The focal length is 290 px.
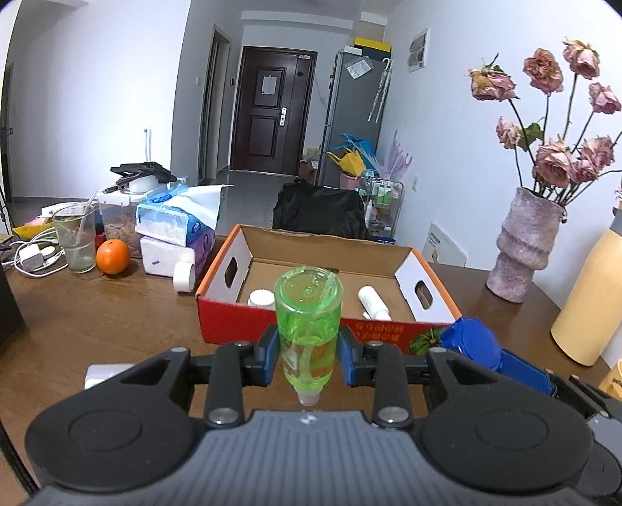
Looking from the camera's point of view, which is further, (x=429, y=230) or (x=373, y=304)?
(x=429, y=230)

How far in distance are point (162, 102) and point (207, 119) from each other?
1.169 meters

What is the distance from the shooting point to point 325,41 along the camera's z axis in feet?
11.850

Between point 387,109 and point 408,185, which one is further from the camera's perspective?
point 387,109

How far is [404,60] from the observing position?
6.756ft

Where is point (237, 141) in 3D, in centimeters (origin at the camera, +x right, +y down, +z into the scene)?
(-118.3, -192.7, 439.0)

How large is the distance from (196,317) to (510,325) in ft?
1.817

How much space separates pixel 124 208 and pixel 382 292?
0.485m

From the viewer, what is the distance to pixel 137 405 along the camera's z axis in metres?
0.056

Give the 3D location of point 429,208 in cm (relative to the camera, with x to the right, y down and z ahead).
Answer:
(70.5, -30.0, 159.4)

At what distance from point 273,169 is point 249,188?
3.553 ft

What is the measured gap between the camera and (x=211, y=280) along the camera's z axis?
0.344 meters

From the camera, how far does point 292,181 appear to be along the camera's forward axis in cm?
443.8

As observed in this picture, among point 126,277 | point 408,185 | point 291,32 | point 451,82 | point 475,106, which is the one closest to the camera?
point 126,277

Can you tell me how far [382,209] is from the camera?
6.583 feet

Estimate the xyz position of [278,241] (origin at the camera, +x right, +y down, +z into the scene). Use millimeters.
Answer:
(-57, -33, 520)

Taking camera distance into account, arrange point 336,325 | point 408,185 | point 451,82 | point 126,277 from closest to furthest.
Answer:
point 336,325, point 126,277, point 451,82, point 408,185

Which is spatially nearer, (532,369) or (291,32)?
(532,369)

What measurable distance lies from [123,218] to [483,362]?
552 mm

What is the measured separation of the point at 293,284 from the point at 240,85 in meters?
4.860

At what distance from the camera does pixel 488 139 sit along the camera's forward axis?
3.337ft

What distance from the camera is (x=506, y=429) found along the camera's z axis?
4.6cm

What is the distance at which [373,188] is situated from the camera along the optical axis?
1.966 meters
